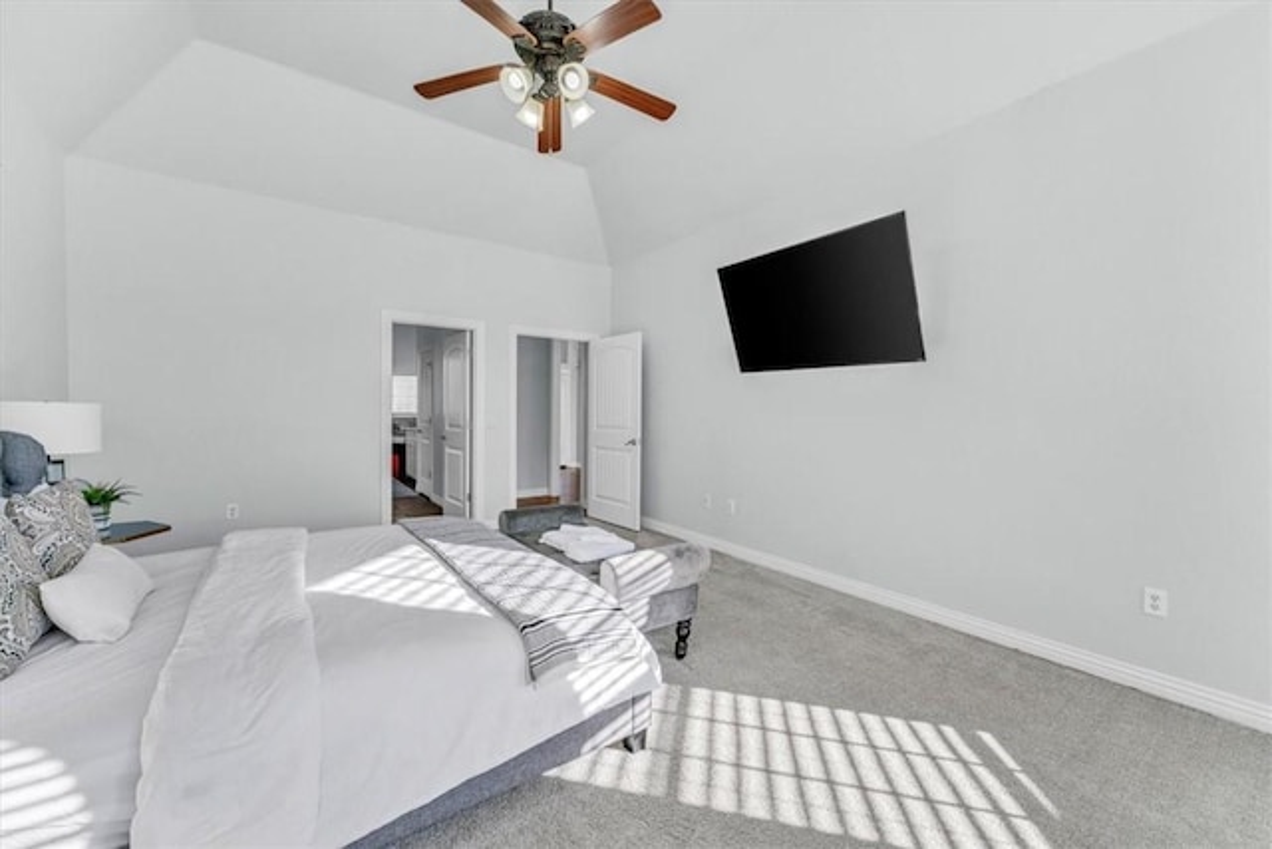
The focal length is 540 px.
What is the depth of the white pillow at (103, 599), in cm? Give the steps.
Opposite edges: (57, 628), (141, 565)
Physical size ~ 28.7 cm
Size in pixels = sqrt((141 - 57)**2 + (628 - 565)**2) = 105 px
Distance = focal length * physical size / size in pixels = 540 * 28.7 / 105 = 147.6 cm
